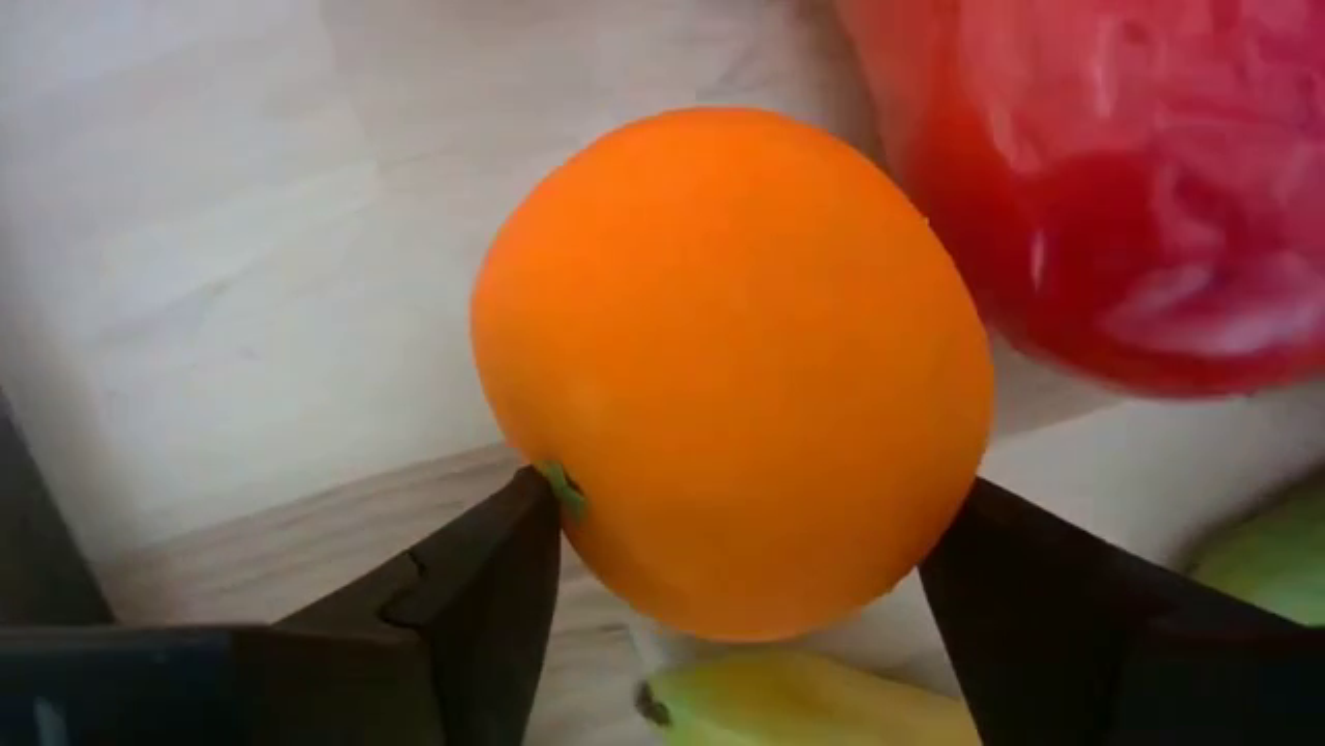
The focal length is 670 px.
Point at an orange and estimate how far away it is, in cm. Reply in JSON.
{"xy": [738, 363], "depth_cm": 7.6}
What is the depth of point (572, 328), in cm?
8.3
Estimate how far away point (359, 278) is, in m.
0.14
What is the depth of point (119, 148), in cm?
13.2
